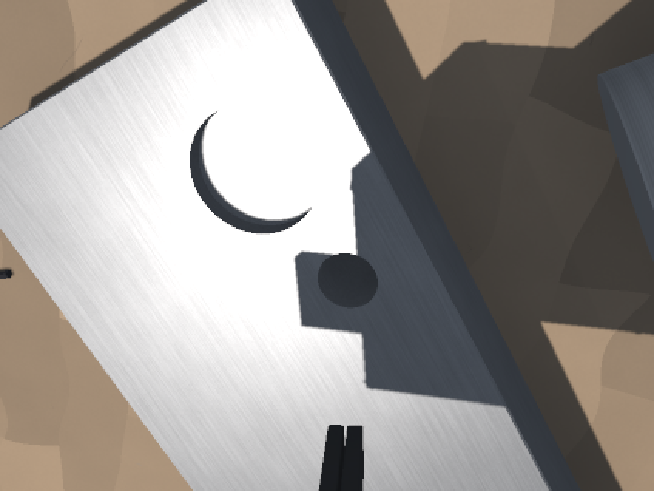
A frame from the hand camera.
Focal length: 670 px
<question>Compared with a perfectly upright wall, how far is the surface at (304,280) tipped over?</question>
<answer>90°</answer>
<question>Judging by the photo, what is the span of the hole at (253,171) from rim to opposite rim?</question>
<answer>3.2 cm</answer>
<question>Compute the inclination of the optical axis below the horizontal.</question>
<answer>62°</answer>
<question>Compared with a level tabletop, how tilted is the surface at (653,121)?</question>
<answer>48°</answer>
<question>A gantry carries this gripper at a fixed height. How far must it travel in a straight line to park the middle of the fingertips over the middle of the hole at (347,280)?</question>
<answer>3.2 cm</answer>
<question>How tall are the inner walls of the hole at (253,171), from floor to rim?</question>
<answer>0.5 cm</answer>
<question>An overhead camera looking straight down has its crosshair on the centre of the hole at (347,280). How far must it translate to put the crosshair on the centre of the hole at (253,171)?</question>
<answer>3.5 cm</answer>
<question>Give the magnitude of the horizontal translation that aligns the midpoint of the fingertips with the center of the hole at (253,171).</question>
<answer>6.5 cm</answer>
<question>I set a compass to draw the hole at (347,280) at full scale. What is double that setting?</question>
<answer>1.5 cm</answer>
